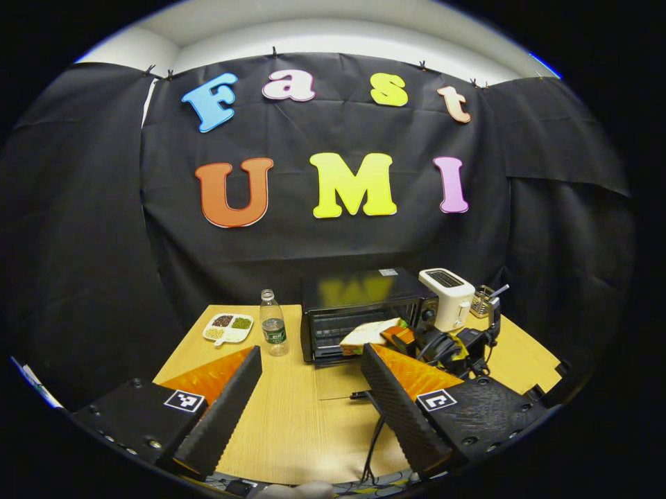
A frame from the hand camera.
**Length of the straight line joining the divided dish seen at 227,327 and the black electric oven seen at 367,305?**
Approximately 0.437 meters.

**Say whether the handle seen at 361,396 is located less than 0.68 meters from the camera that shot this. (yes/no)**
yes

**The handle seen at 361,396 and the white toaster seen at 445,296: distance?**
Around 0.359 meters.

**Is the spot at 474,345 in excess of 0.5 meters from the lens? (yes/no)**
no

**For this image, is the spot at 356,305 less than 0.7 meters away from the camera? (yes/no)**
yes

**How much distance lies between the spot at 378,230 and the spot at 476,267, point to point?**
Somewhere around 0.561 meters.

